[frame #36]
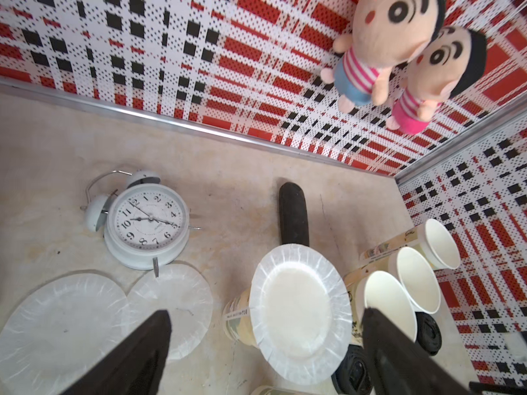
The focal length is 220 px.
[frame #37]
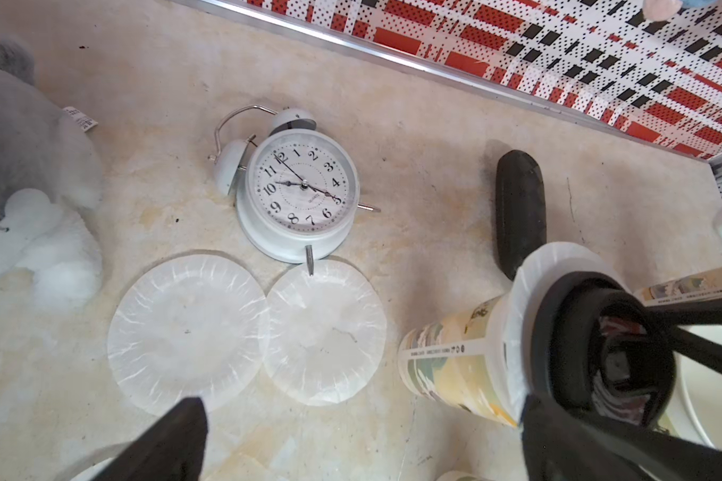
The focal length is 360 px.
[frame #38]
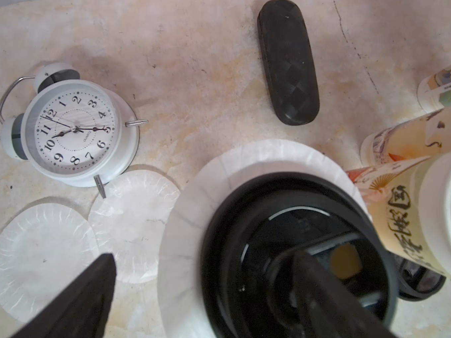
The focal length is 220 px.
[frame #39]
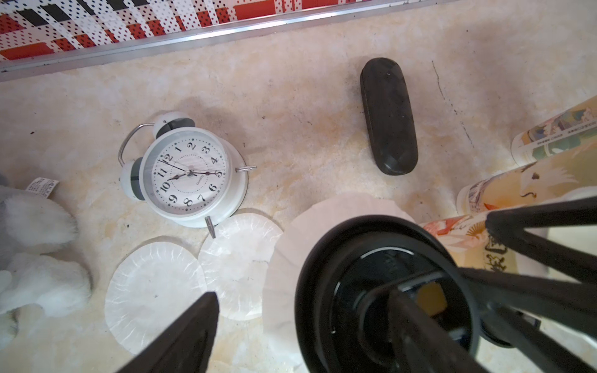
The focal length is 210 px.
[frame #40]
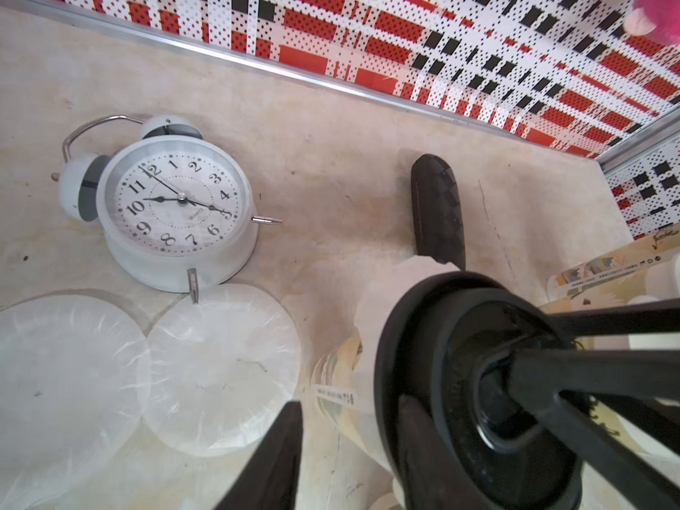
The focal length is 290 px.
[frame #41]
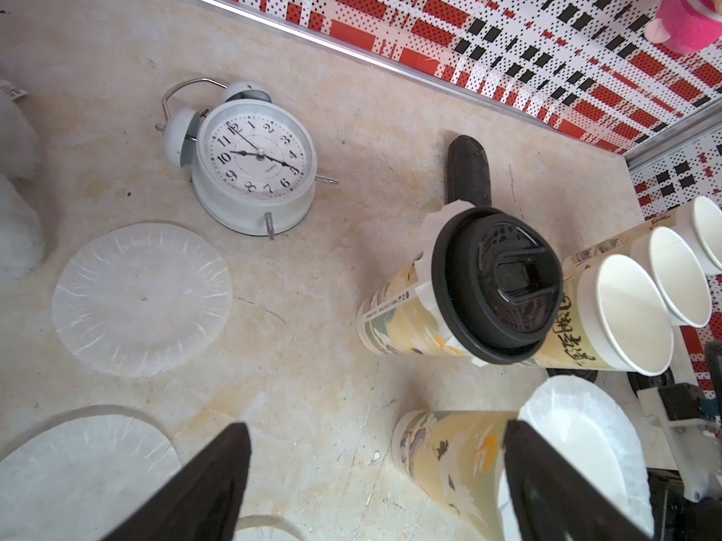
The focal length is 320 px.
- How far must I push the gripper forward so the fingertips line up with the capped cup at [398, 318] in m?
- It's 0.128 m.
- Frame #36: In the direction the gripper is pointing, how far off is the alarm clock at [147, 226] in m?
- About 0.200 m, forward only.
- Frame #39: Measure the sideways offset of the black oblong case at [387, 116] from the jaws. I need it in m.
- 0.115 m right or so.
